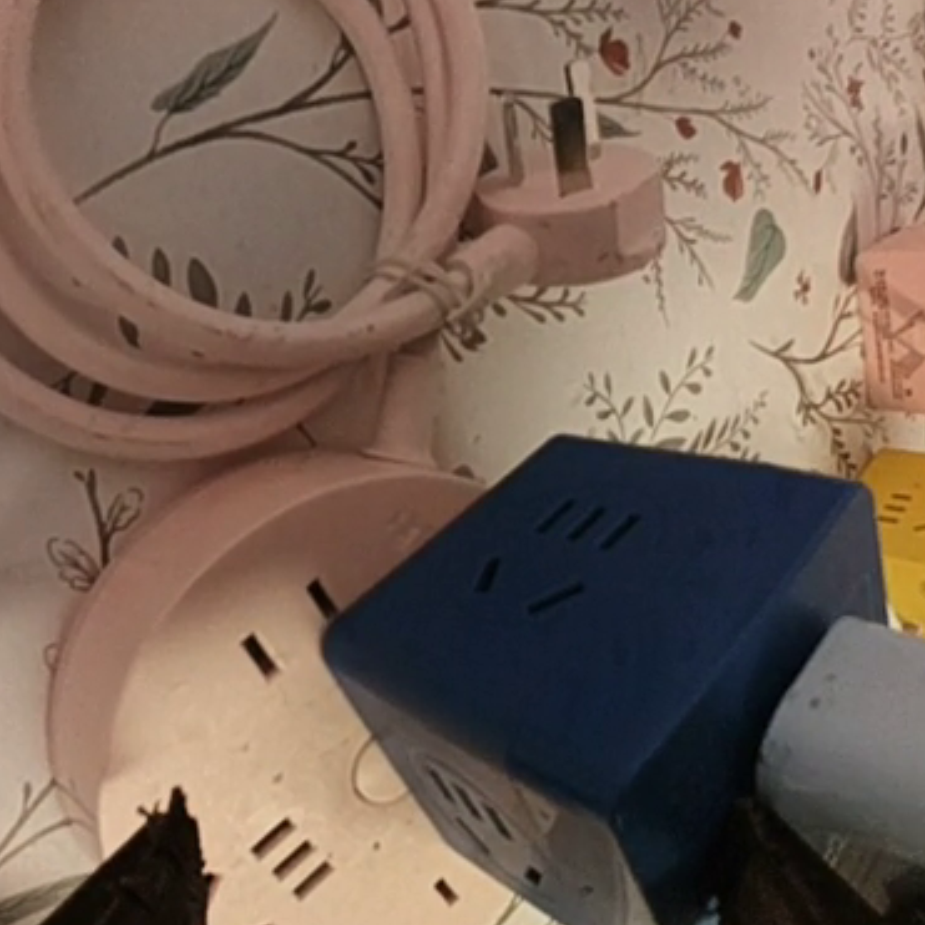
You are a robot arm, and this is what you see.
(1) Is the blue cube at 572,674 right of the gripper or left of it?
Solution: right
(2) The blue cube at 572,674: how far above or below the gripper axis, as the wrist camera sees it? A rough figure will do.
Solution: 21mm up
(3) tcp to the blue cube at 572,674 along the approach axis, how far
A rough figure will do.
Solution: roughly 11mm
